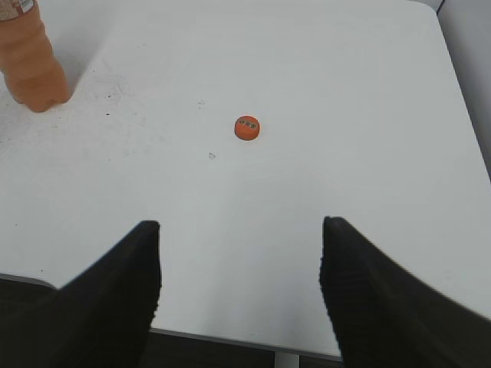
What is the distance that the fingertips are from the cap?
31.1 centimetres
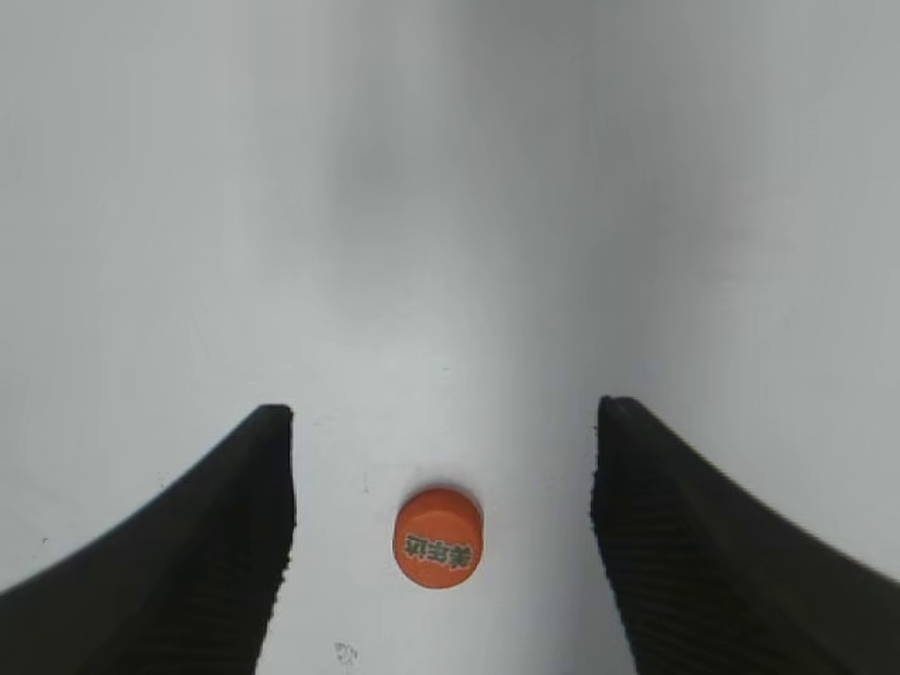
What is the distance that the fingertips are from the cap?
10.5 centimetres
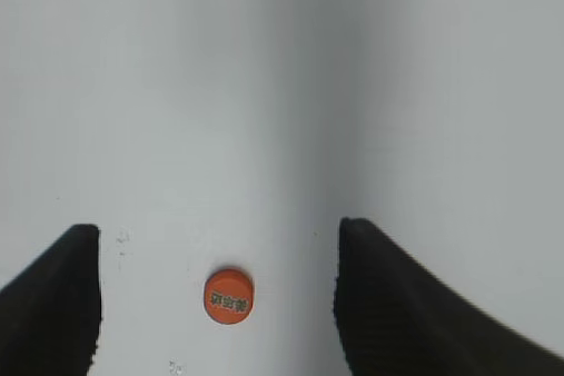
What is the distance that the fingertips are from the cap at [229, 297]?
19.5 centimetres
